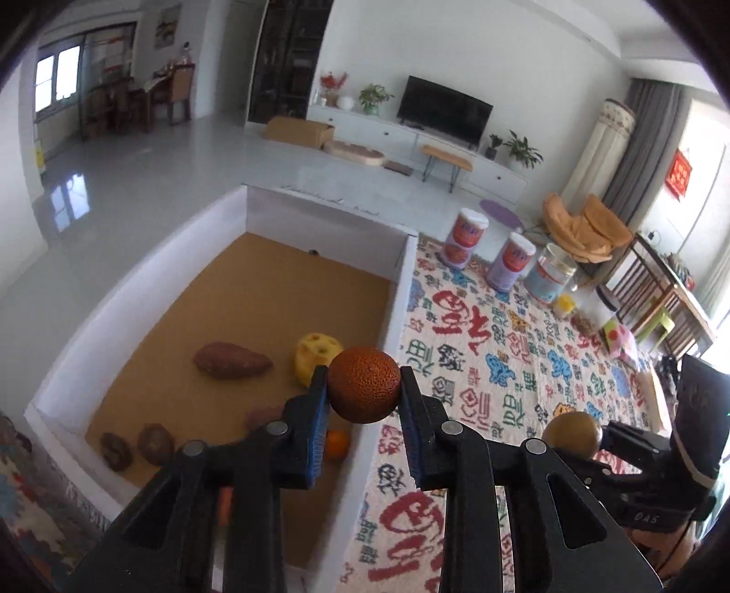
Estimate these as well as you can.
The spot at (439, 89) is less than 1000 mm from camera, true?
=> No.
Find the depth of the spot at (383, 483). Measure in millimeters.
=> 259 mm.
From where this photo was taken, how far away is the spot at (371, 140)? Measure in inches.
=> 97.3 in.
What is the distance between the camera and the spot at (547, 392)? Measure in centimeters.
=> 39.2 cm.
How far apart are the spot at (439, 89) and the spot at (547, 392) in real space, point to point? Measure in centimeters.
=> 276.9 cm.
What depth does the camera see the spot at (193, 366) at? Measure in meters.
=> 0.291 m.
